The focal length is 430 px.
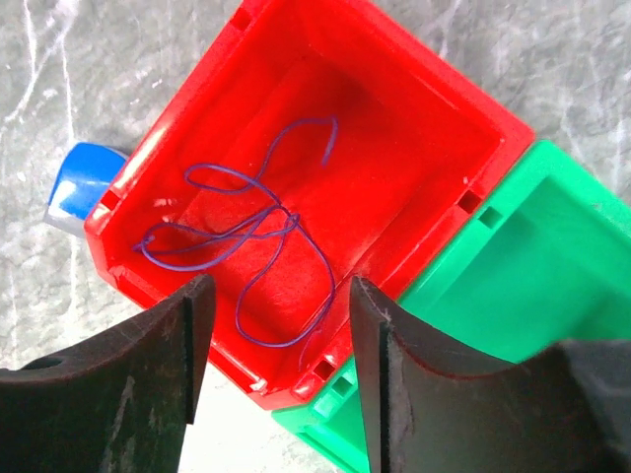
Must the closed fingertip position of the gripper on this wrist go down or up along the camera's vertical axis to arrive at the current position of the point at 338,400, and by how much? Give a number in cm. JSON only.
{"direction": "down", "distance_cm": 4.9}

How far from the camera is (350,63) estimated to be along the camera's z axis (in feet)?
0.712

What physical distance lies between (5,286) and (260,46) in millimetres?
224

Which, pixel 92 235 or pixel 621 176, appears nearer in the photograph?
pixel 92 235

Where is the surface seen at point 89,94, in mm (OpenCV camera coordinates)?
(-134, -84, 246)

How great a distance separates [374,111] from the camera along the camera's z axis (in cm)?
23.7

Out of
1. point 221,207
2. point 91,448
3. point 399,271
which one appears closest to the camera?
point 91,448

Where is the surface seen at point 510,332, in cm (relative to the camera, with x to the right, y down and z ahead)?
(11.1, 5.5, 24.8)

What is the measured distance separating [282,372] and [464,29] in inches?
8.05

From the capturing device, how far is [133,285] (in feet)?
0.692

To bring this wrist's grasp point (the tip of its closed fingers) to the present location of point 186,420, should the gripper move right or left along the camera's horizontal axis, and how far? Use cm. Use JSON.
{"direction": "left", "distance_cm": 2.3}

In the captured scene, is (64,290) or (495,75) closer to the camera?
(495,75)

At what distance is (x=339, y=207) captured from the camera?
244 millimetres

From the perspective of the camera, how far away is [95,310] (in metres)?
0.262

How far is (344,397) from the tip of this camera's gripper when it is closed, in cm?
6.0

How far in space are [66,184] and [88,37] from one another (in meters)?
0.088

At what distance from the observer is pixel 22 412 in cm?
4.7

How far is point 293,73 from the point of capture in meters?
0.235

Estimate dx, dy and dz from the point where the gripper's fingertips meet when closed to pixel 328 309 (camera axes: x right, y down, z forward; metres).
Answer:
(0.019, 0.020, 0.076)

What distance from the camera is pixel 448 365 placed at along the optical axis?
0.235 ft

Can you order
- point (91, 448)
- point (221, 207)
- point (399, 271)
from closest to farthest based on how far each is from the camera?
point (91, 448)
point (399, 271)
point (221, 207)

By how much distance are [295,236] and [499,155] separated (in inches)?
4.78

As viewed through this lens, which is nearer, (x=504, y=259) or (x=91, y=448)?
(x=91, y=448)

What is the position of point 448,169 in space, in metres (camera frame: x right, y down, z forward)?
(0.066, -0.033, 0.216)

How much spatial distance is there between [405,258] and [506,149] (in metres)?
0.055

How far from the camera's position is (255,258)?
9.85 inches

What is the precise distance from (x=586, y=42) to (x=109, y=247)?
263mm
